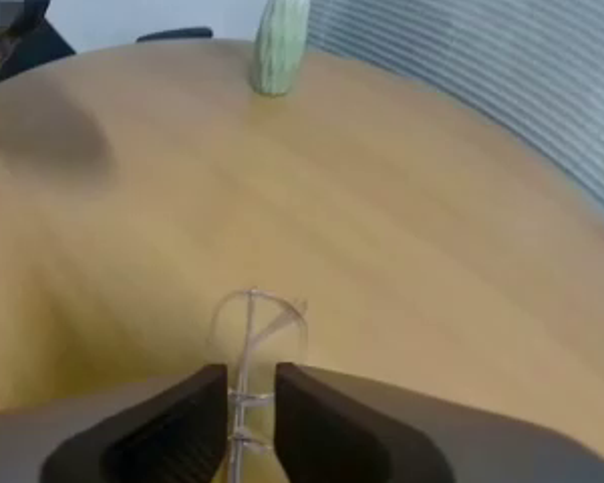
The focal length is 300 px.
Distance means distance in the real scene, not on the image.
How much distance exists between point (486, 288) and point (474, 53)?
23.78 inches

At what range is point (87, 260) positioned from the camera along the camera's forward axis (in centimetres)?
14.6

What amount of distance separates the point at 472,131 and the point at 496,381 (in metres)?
0.422

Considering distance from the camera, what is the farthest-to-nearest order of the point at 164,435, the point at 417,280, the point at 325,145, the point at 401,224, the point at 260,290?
the point at 325,145 → the point at 401,224 → the point at 417,280 → the point at 260,290 → the point at 164,435

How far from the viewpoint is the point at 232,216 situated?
0.199 m

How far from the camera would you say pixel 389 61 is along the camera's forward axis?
707 millimetres

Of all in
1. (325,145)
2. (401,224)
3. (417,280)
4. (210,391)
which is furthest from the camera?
(325,145)

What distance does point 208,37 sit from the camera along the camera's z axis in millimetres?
813

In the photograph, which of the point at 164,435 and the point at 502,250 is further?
the point at 502,250

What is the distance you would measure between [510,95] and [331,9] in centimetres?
53.5

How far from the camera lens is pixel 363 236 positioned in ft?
0.723

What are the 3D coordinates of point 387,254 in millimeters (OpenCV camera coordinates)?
(60, 9, 214)

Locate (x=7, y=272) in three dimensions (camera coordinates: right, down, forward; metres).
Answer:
(-0.162, 0.021, 0.123)

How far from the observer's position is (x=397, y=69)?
0.702 m

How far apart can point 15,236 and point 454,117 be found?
0.594 metres

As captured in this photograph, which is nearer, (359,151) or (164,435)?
(164,435)

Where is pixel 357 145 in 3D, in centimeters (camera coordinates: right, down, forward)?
(5.9, -9.9, 31.1)

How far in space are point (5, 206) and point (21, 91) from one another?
0.675 feet

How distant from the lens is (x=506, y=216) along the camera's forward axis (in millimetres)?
303

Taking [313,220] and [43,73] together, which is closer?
[313,220]

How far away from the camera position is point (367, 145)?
12.47 inches

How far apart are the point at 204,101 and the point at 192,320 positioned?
9.86 inches

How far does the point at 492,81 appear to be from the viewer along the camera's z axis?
56.8 centimetres
